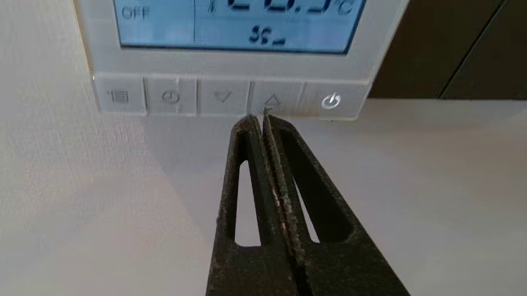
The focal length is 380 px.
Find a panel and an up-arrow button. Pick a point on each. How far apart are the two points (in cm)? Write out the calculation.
Panel: at (81, 19), depth ~ 9.8 cm
Up-arrow button: at (275, 100), depth ~ 11.6 cm
Difference in the image plane ~ 5.6 cm
Depth difference = 11.6 - 9.8 = 1.8 cm
Distance = sqrt(difference in the image plane**2 + depth difference**2) = sqrt(5.6**2 + 1.8**2) = 5.9 cm
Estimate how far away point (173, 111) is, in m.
0.12
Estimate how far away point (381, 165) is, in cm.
17.3
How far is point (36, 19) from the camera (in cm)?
11.8
